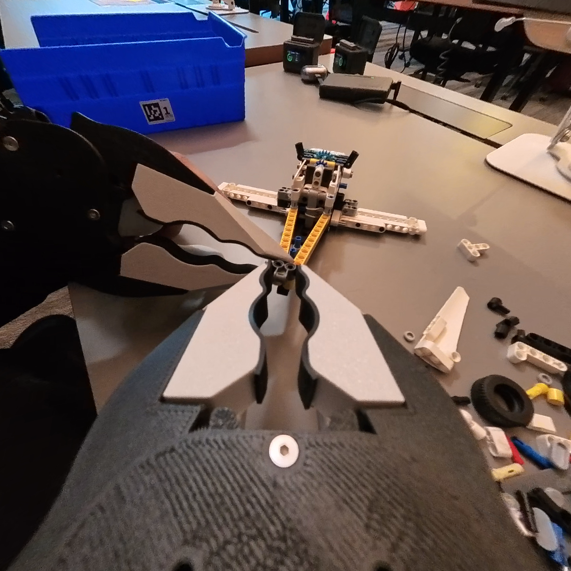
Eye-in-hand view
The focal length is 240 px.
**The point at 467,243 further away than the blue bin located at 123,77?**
Nope

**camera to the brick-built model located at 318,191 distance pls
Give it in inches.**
Approx. 8.6 in

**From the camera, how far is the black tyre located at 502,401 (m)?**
Approx. 0.161 m

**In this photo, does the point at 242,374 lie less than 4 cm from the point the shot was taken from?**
Nope

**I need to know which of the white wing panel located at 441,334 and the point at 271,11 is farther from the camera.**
The point at 271,11

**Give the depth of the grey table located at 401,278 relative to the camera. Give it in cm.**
Approx. 22.2 cm

